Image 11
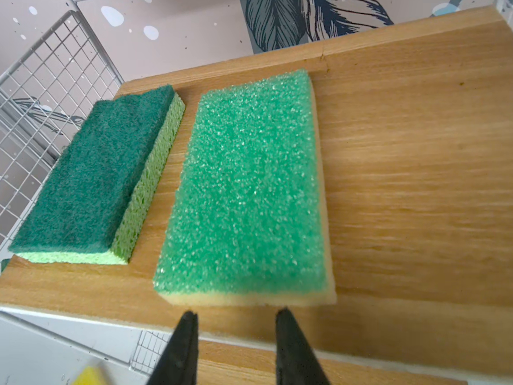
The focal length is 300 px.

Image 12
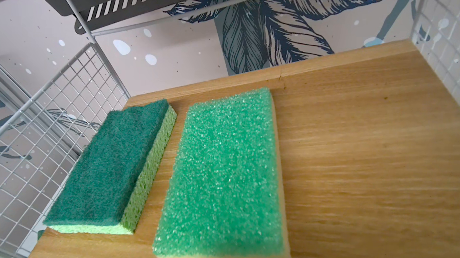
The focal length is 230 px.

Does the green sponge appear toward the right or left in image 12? left
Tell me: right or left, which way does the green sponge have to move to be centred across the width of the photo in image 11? right
